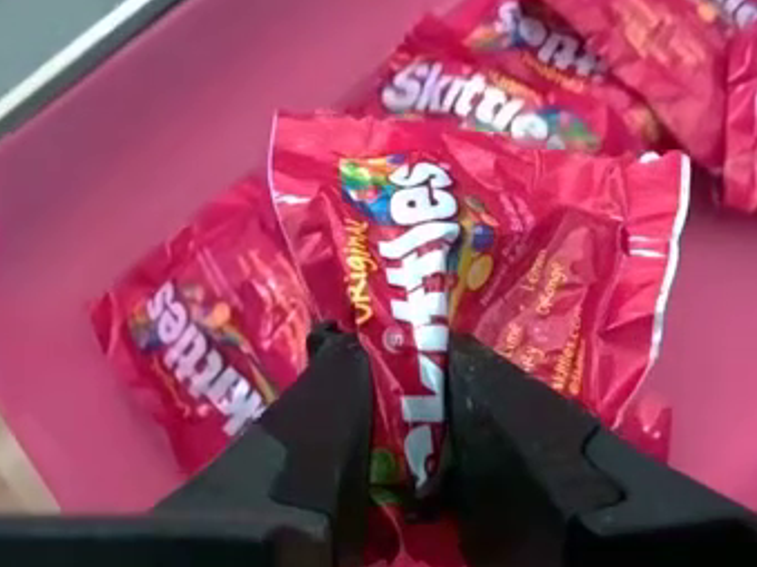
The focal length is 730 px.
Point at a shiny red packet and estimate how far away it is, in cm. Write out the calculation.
Location: (449, 83)
Edge pixels: (386, 62), (609, 107)
Apparent size = √((609 - 386)² + (107 - 62)²) = 227 px
Real size ≈ 6.3 cm
Distance from the camera = focal length × real size / apparent size = 730 × 6.3 / 227 = 20.3 cm
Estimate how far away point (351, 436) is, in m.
0.072
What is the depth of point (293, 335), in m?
0.176
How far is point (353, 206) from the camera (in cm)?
10.7
